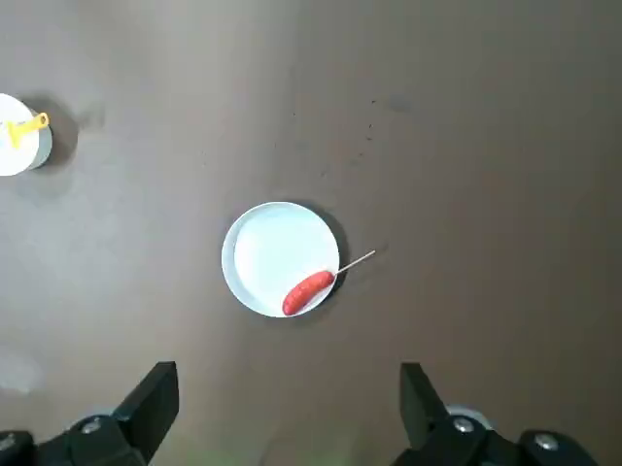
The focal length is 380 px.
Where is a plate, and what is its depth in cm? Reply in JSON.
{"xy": [279, 243], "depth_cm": 59.3}
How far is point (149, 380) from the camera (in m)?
0.122
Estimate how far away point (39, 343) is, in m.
0.636
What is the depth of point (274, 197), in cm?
59.0
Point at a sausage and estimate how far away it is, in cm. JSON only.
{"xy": [314, 283], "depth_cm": 57.6}
